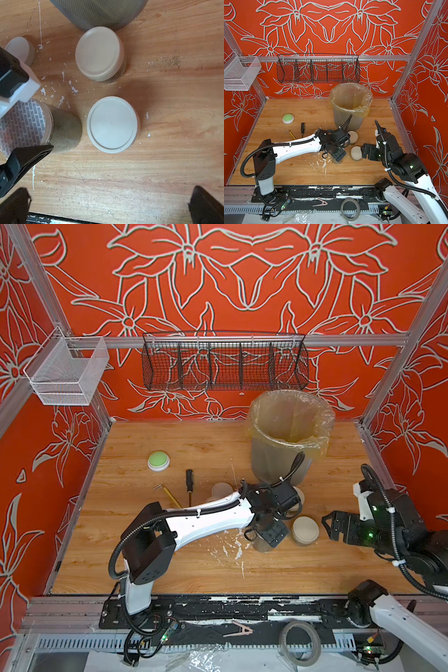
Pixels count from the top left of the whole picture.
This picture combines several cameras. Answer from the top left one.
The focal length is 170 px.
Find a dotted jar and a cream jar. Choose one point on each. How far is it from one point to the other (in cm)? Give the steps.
Dotted jar: pixel (24, 125), depth ≈ 23.7 cm
Cream jar: pixel (111, 125), depth ≈ 25.5 cm
Difference across the image ≈ 12.1 cm
Depth difference = 25.5 - 23.7 = 1.8 cm
Distance = √(difference across the image² + depth difference²) = √(12.1² + 1.8²) = 12.2 cm
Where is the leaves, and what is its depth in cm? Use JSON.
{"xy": [66, 130], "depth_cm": 28.0}
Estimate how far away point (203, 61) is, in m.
0.307
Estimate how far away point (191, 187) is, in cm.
28.0
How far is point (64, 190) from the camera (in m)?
0.338
